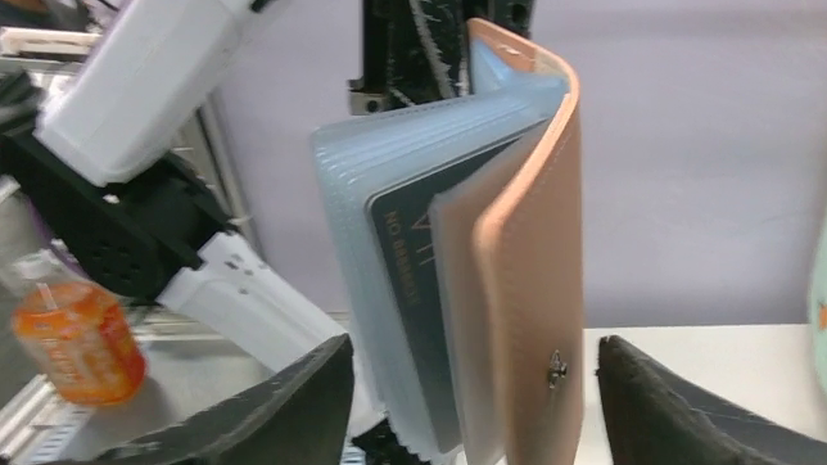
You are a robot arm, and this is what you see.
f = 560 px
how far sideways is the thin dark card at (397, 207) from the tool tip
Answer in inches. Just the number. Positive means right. -0.6
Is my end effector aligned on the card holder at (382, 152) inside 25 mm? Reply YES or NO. NO
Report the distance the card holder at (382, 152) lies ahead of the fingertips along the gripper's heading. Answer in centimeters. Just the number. 1.0
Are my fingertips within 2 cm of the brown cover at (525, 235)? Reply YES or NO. NO
